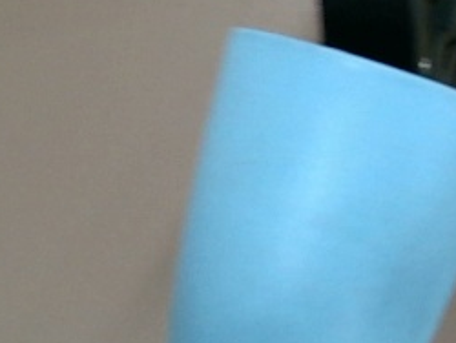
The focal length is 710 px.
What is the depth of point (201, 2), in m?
0.53
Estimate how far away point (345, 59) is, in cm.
15.8
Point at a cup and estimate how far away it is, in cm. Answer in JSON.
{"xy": [349, 172], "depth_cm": 15.8}
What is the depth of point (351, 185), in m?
0.16
